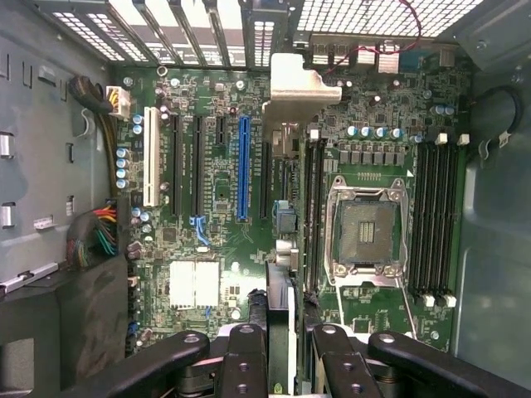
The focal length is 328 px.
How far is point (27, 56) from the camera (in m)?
0.189
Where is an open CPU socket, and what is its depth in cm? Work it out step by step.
Position in the image: (365, 229)
Opposite edges: (365, 282), (366, 187)
Size in the image = √((366 - 365)² + (282 - 187)²) = 95 px
Real size ≈ 8.7 cm
Distance from the camera = focal length × real size / size in the image = 328 × 8.7 / 95 = 30.0 cm
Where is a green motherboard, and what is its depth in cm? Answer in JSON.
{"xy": [215, 208], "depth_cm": 29.9}
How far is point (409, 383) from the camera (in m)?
0.093
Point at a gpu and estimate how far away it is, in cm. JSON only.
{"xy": [282, 319], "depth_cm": 12.7}
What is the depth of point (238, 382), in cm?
7.7
